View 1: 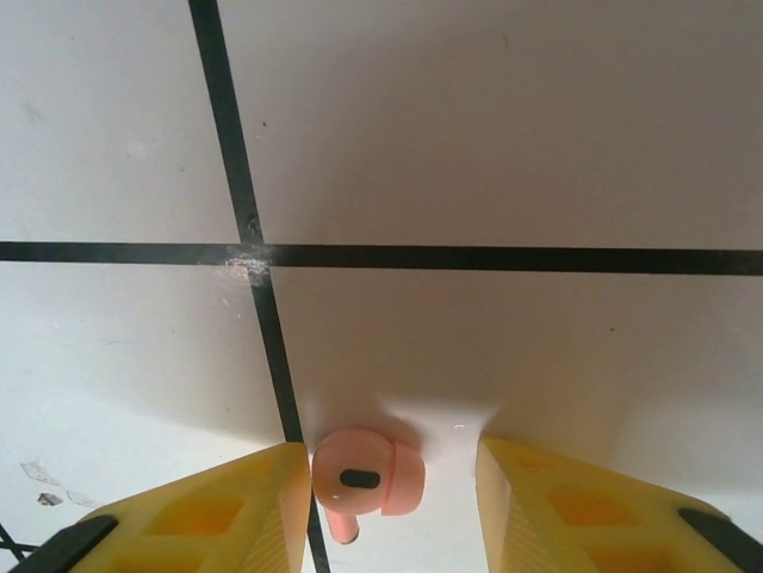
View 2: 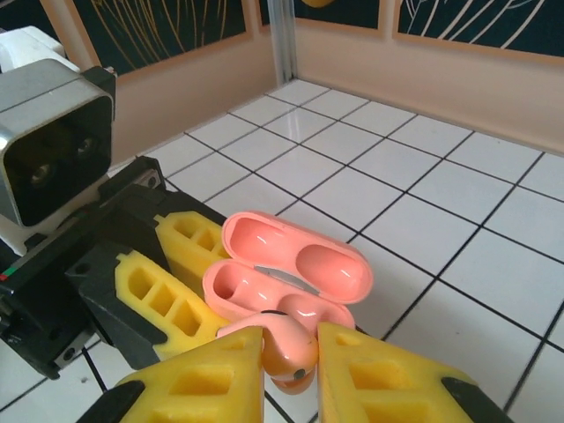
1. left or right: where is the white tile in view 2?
right
